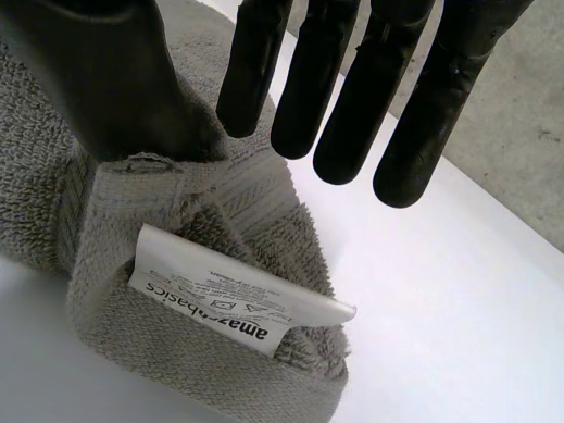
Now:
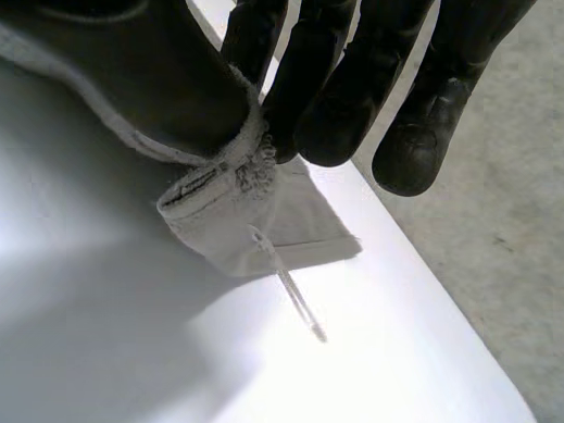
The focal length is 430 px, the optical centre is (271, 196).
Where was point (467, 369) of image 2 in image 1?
[549, 270]
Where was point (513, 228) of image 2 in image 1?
[555, 116]
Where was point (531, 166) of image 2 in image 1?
[562, 45]
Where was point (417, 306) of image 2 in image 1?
[483, 221]
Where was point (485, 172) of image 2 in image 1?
[512, 65]
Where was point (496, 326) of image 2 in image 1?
[557, 222]
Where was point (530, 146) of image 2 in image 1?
[557, 23]
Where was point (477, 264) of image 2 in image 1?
[524, 164]
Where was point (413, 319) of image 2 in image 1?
[487, 234]
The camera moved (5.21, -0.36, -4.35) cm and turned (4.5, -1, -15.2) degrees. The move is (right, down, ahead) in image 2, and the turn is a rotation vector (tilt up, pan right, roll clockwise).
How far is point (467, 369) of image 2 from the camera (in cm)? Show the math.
Match in image 1: (549, 270)
Lens distortion: small
With the camera's turn undone = (549, 270) rotated by (-4.5, 1, 15.2) degrees = (532, 380)
Parallax in x = 532 - 467 = 65 px
Pixels from centre = 532 - 271 = 261 px
Depth = (focal length × move right - pixels from centre × move ahead) / parallax = (430 × 5.21 - 261 × (-4.35)) / 65 = (2240.3 - (-1135.35)) / 65 = 3375.65 / 65 = 51.9 cm
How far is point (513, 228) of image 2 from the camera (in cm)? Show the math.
Match in image 1: (555, 116)
Lens distortion: small
With the camera's turn undone = (555, 116) rotated by (-4.5, 1, 15.2) degrees = (571, 228)
Parallax in x = 571 - 513 = 58 px
Pixels from centre = 571 - 271 = 300 px
Depth = (focal length × move right - pixels from centre × move ahead) / parallax = (430 × 5.21 - 300 × (-4.35)) / 58 = (2240.3 - (-1305)) / 58 = 3545.3 / 58 = 61.1 cm
